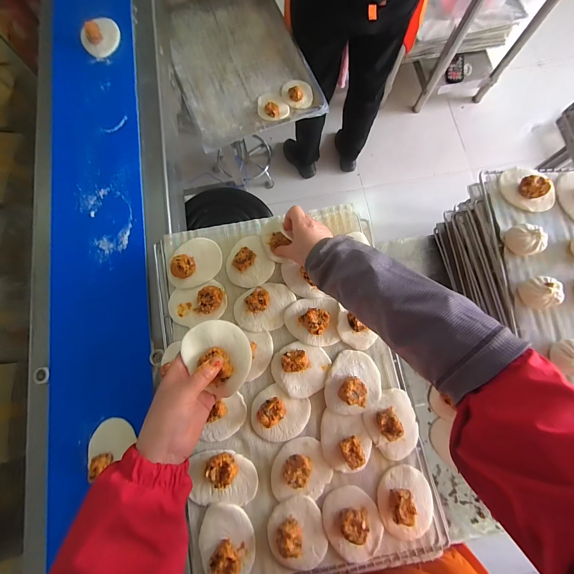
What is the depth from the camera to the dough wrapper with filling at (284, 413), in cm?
46.0
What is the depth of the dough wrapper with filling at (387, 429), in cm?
45.6
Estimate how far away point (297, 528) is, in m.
0.412
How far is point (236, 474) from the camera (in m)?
0.431
